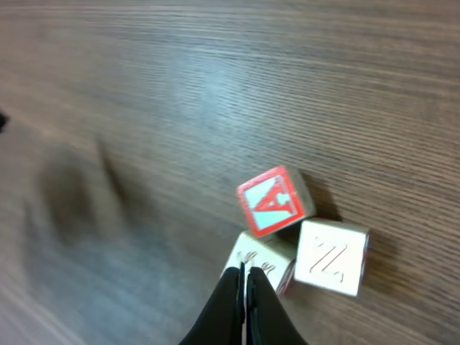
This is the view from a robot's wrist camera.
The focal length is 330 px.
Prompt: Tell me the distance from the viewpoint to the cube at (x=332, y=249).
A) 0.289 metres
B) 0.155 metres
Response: B

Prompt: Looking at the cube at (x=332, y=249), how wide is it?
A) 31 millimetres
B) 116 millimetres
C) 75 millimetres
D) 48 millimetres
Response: A

